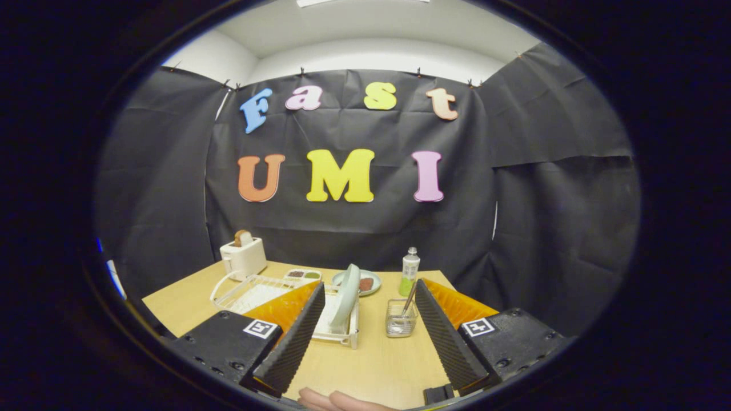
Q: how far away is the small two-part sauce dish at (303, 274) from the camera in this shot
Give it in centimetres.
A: 70.6 centimeters
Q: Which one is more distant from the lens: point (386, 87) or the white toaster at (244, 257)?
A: point (386, 87)
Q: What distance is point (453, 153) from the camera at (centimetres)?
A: 85.2 centimeters
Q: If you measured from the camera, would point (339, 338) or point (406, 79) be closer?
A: point (339, 338)
